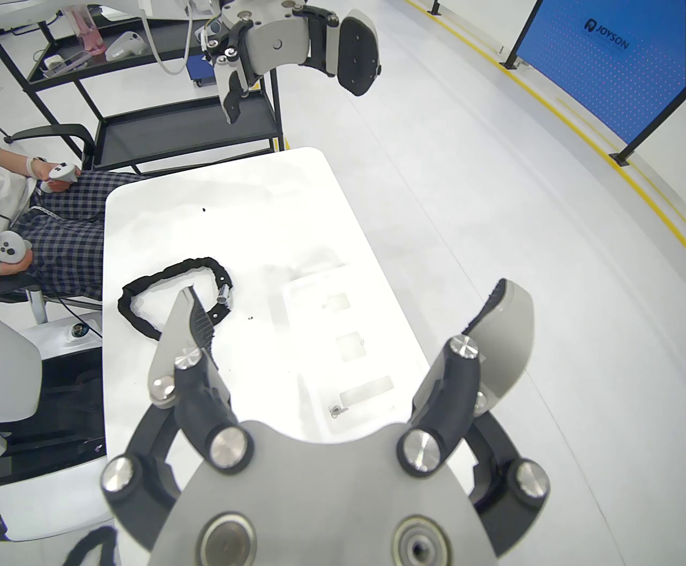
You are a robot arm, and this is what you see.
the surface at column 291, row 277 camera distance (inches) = 22.5
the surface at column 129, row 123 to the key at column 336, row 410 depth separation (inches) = 26.2
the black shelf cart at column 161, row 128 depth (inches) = 42.6
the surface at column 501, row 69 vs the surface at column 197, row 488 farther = surface at column 501, row 69
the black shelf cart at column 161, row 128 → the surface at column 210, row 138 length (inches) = 9.5
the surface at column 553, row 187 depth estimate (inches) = 64.6
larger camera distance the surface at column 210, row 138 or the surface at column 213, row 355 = surface at column 210, row 138
